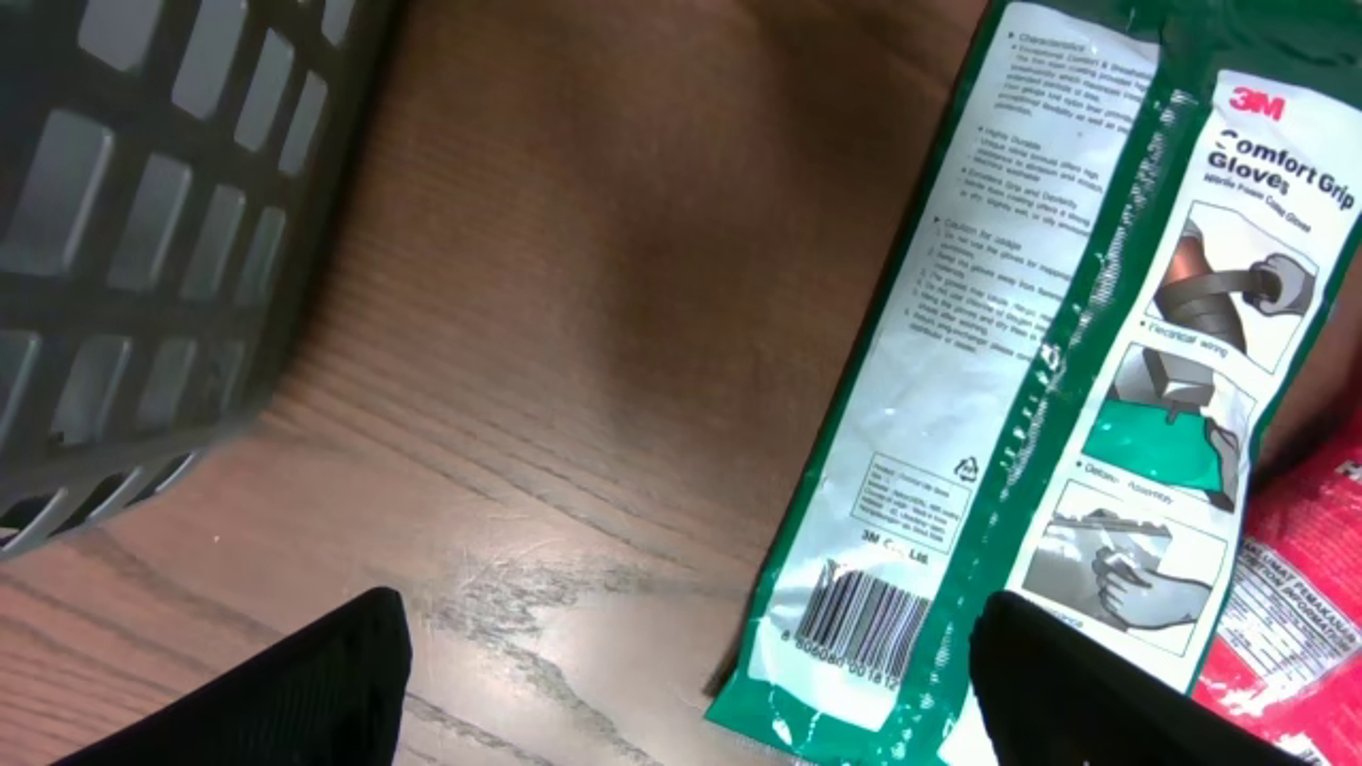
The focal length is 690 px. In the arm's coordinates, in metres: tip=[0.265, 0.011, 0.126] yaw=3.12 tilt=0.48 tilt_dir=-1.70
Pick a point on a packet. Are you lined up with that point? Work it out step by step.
Packet: pixel (1114, 273)
Spot straight below the gripper: (659, 493)
Error right in the image ≈ 0.140 m
Error up in the image ≈ 0.072 m
Image right, in the arm's axes = (cos(yaw), sin(yaw)) = (cos(3.12), sin(3.12)) = (-1.000, 0.022)
Image up, in the arm's axes = (-sin(yaw), cos(yaw)) = (-0.022, -1.000)
Move = error right · image right + error up · image up = 0.140 · (-1.000, 0.022) + 0.072 · (-0.022, -1.000) = (-0.142, -0.069) m
New position = tip + move = (0.265, 0.011) + (-0.142, -0.069) = (0.123, -0.058) m
Length of the move = √((-0.142)² + (-0.069)²) = 0.158 m
Lined up (within 0.02 m)? 0.158 ≥ 0.02, so no
